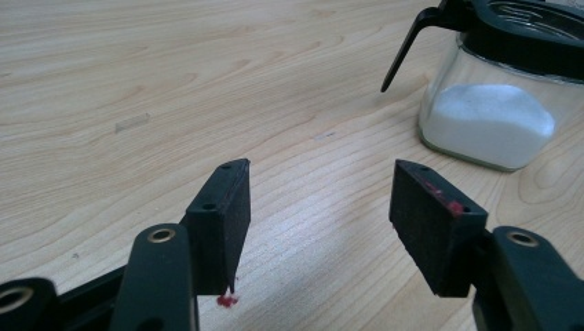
Guess how far pixel column 564, row 142 is from the lens.
8.8 in.
Between pixel column 345, row 211 and pixel column 336, row 273, which is nearer the lens?
The closer one is pixel column 336, row 273.
camera to pixel column 386, row 235 distance pls
Somewhere near 6.0 in.
Depth reading at pixel column 251, row 248?
Close to 5.5 in.
What is the distance between the camera and pixel column 137, row 39?
Approximately 10.8 in.
